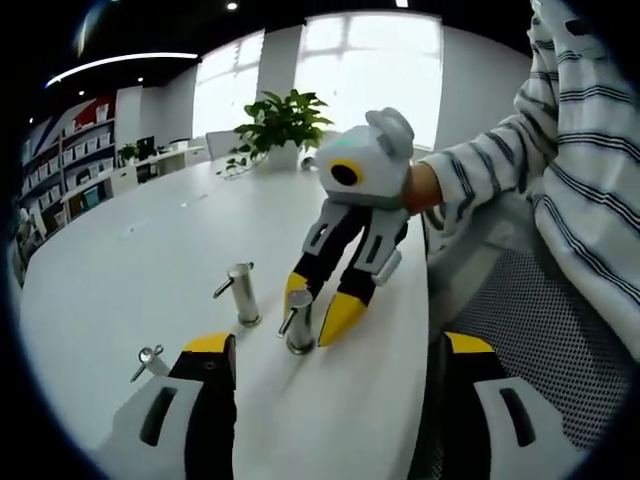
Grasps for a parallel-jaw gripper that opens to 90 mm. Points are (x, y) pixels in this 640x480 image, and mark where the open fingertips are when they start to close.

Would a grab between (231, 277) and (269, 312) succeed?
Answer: Yes

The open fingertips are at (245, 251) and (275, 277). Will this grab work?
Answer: No

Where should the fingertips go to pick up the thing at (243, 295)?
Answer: [[227, 294], [262, 297]]

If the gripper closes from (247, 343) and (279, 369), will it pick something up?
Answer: No

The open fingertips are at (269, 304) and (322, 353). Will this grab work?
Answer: Yes

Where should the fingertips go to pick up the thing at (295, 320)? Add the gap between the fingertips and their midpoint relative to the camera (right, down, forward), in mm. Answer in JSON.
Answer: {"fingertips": [[283, 314], [313, 335]], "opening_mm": 33, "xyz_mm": [-29, 65, 160]}

